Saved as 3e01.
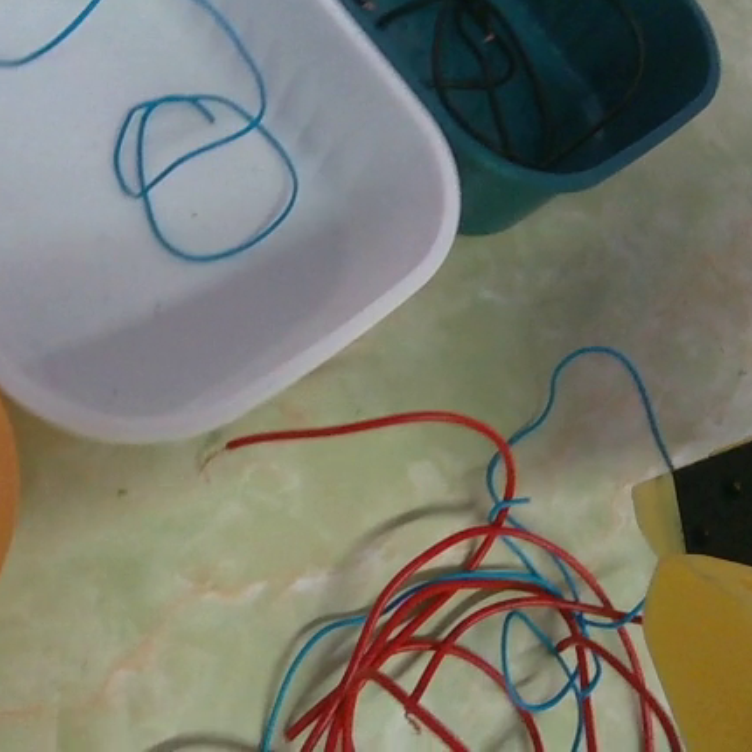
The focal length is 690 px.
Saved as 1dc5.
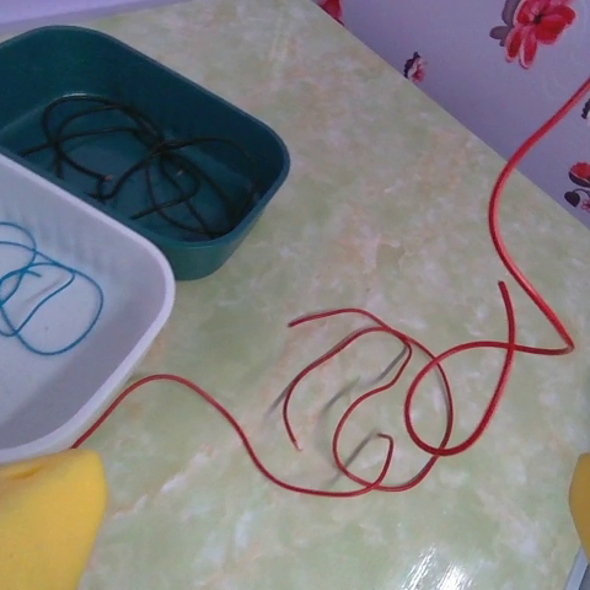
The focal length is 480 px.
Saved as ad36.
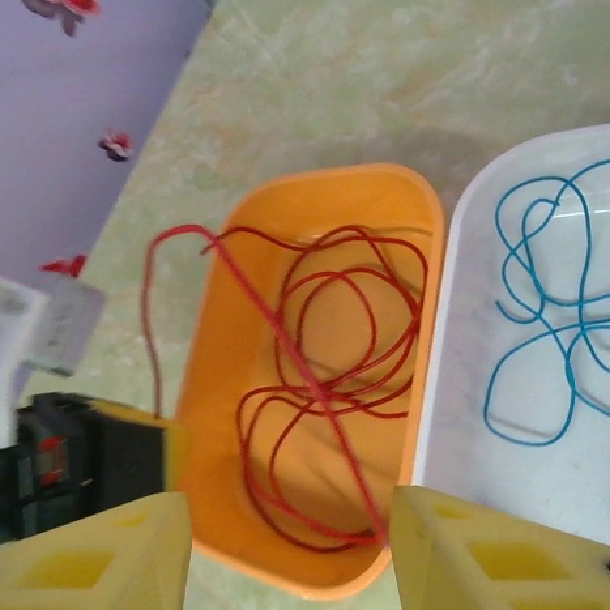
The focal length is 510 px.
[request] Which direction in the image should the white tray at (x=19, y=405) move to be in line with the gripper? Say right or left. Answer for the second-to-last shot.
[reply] Right.
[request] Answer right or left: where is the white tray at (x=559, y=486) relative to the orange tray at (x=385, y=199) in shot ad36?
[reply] Right.
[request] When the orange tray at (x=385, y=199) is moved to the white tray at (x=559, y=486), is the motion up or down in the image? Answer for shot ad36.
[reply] Down.
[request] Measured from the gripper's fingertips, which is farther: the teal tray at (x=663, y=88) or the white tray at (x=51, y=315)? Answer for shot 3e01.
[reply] The teal tray.
